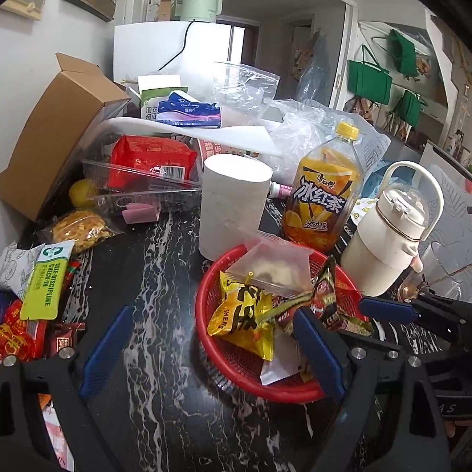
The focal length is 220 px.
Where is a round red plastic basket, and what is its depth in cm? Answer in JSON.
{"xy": [287, 392], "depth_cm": 13.5}
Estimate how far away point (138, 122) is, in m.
0.279
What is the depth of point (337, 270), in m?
0.230
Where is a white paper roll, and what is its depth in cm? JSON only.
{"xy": [236, 182], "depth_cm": 21.1}
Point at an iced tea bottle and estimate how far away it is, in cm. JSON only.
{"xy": [327, 187], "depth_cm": 25.4}
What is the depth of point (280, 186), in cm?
41.5
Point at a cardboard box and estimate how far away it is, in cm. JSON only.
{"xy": [79, 97], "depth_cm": 19.9}
